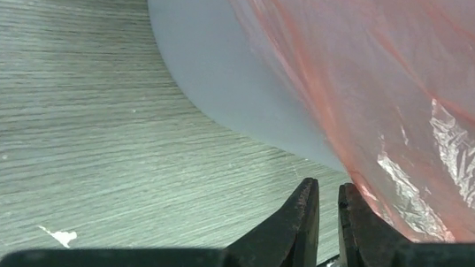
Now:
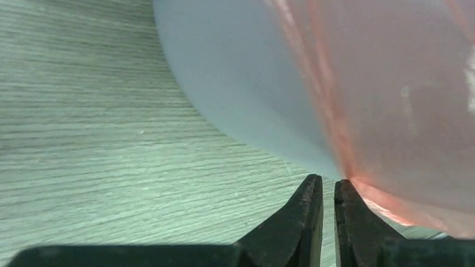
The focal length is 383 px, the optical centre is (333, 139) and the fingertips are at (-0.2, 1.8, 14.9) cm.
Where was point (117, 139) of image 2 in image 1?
[111, 118]
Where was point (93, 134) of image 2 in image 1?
[89, 115]
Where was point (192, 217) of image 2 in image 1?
[189, 187]
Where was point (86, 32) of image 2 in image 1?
[73, 21]
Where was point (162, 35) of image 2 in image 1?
[151, 23]
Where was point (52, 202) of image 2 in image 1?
[58, 176]
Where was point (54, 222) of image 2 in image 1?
[62, 194]
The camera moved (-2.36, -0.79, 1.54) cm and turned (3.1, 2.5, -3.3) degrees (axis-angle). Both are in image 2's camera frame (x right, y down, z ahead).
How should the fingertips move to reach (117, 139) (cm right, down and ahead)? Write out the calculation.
Match in image 1: (111, 118)
Lens distortion: small
Without the rotation = (111, 118) rotated by (-3.1, -2.5, 3.3) degrees = (90, 125)
Parallax in x = 90 - 117 = -27 px
Pixels from centre = 90 - 333 = -243 px
Depth = (focal length * move right - pixels from centre * move ahead) / parallax = (383 * (-2.36) - (-243) * 1.54) / (-27) = (-903.88 - (-374.22)) / (-27) = -529.66 / (-27) = 19.6 cm
Right of the camera = (x - centre x) * depth / focal length = (117 - 333) * 19.6 / 383 = -11.1 cm
Down from the camera = (y - centre y) * depth / focal length = (139 - 139) * 19.6 / 383 = 0.0 cm
From the fingertips = (right, down, depth) - fingertips = (-11.1, 0.0, 19.6) - (-0.2, 1.8, 14.9) = (-10.9, -1.8, 4.7) cm
Between the fingers? no
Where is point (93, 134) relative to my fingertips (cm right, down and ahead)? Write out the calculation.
Match in image 1: (89, 115)
Lens distortion: small
Without the rotation = (89, 115) rotated by (-3.1, -2.5, 3.3) degrees = (67, 120)
Parallax in x = 67 - 93 = -26 px
Pixels from centre = 67 - 333 = -266 px
Depth = (focal length * move right - pixels from centre * move ahead) / parallax = (383 * (-2.36) - (-266) * 1.54) / (-26) = (-903.88 - (-409.64)) / (-26) = -494.24 / (-26) = 19.0 cm
Right of the camera = (x - centre x) * depth / focal length = (93 - 333) * 19.0 / 383 = -11.9 cm
Down from the camera = (y - centre y) * depth / focal length = (134 - 139) * 19.0 / 383 = -0.2 cm
From the fingertips = (right, down, depth) - fingertips = (-11.9, -0.2, 19.0) - (-0.2, 1.8, 14.9) = (-11.7, -2.0, 4.1) cm
Between the fingers? no
